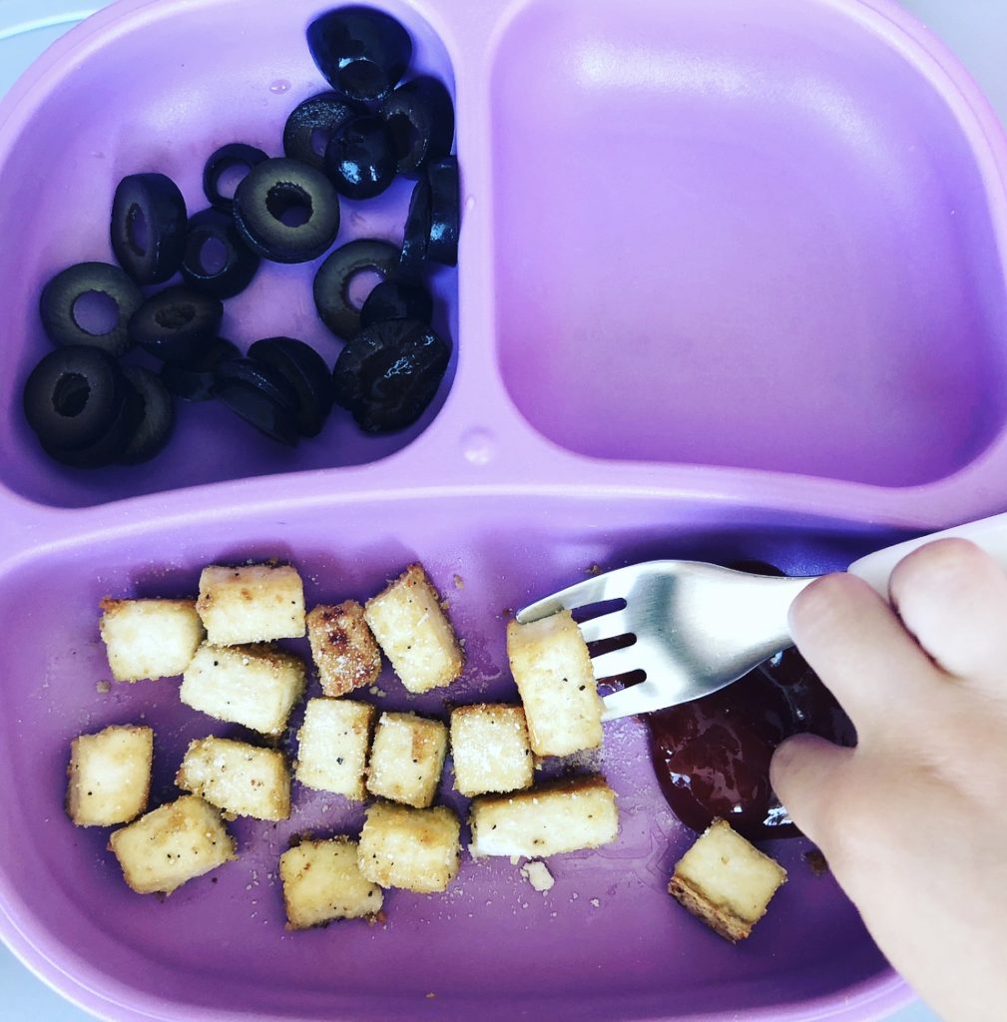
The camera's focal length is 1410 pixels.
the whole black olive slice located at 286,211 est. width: 2 cm
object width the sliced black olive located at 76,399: 2 cm
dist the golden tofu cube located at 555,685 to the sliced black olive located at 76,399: 10 cm
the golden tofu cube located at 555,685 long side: 2 cm
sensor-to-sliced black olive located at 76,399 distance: 24 cm
